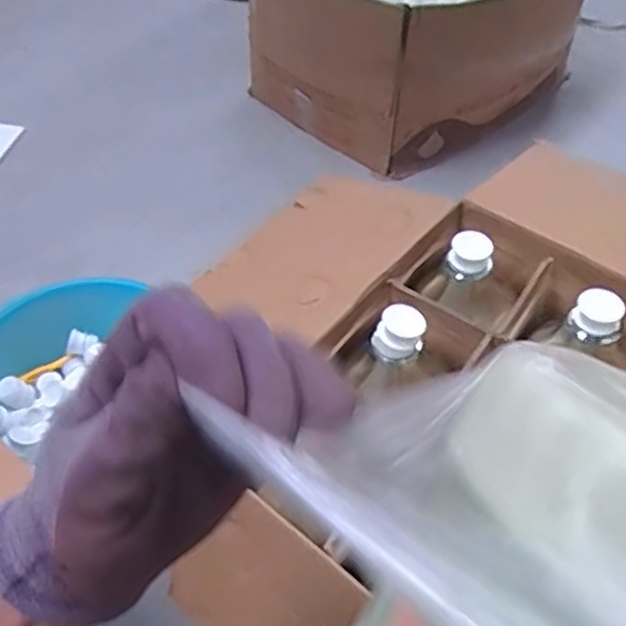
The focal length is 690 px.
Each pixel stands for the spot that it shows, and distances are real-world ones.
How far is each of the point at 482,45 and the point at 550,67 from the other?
239 mm

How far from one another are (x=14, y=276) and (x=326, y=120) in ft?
2.38

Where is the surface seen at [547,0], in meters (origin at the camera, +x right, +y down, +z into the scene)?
(0.415, -0.555, 1.229)

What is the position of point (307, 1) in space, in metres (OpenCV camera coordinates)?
(-0.010, -0.575, 1.248)

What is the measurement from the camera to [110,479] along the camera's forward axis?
20.6cm

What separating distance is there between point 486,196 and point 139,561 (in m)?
0.70

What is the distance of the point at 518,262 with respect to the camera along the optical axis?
0.83m

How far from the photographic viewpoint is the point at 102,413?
0.21 meters

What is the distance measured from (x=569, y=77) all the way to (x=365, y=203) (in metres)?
0.98

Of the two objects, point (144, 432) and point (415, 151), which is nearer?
point (144, 432)

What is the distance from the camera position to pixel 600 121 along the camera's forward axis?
150.5 cm

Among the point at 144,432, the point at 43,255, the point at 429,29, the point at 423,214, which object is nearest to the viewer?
the point at 144,432

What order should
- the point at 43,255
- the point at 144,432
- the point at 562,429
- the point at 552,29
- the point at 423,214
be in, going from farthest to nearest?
1. the point at 43,255
2. the point at 552,29
3. the point at 423,214
4. the point at 144,432
5. the point at 562,429

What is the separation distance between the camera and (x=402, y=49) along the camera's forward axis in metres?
1.18

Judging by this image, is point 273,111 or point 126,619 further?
point 273,111

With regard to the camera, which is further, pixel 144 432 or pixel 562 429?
pixel 144 432

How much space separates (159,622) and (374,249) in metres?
0.52

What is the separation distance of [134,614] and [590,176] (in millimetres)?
762

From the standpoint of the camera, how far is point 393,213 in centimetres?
80.5

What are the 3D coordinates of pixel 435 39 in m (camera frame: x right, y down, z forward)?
(0.209, -0.470, 1.179)

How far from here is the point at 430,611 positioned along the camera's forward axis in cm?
15.1

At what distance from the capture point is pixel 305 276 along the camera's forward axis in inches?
31.04

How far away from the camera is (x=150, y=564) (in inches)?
9.76
